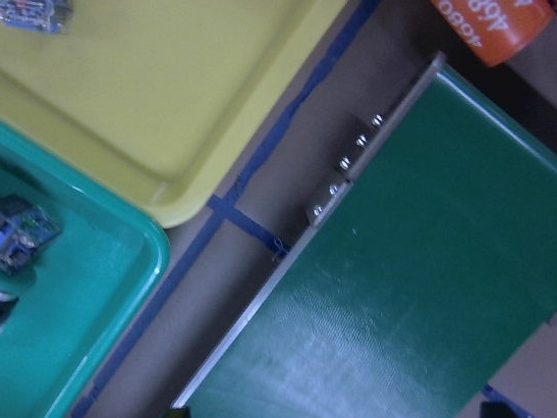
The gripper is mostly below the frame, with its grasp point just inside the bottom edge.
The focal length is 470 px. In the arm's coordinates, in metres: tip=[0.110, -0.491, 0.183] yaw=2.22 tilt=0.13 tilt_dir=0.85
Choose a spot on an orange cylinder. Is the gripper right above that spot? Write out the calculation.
Orange cylinder: pixel (497, 28)
Going straight down, the gripper lands at: (312, 295)
Error right in the image ≈ 0.108 m
Error up in the image ≈ 0.147 m
Image right, in the arm's axes = (cos(yaw), sin(yaw)) = (cos(2.22), sin(2.22)) = (-0.605, 0.797)
Image up, in the arm's axes = (-sin(yaw), cos(yaw)) = (-0.797, -0.605)
Move = error right · image right + error up · image up = 0.108 · (-0.605, 0.797) + 0.147 · (-0.797, -0.605) = (-0.182, -0.003) m
Goal = tip + move = (0.110, -0.491) + (-0.182, -0.003) = (-0.072, -0.494) m
Distance to move = √((-0.182)² + (-0.003)²) = 0.182 m
Lined up (within 0.02 m)? 0.182 ≥ 0.02, so no
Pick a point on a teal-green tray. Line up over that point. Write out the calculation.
Teal-green tray: pixel (102, 267)
Going straight down, the gripper lands at: (312, 295)
Error right in the image ≈ -0.145 m
Error up in the image ≈ 0.003 m
Image right, in the arm's axes = (cos(yaw), sin(yaw)) = (cos(2.22), sin(2.22)) = (-0.605, 0.797)
Image up, in the arm's axes = (-sin(yaw), cos(yaw)) = (-0.797, -0.605)
Move = error right · image right + error up · image up = -0.145 · (-0.605, 0.797) + 0.003 · (-0.797, -0.605) = (0.085, -0.117) m
Goal = tip + move = (0.110, -0.491) + (0.085, -0.117) = (0.195, -0.608) m
Distance to move = √(0.085² + (-0.117)²) = 0.145 m
Lined up already (within 0.02 m)? 0.145 ≥ 0.02, so no
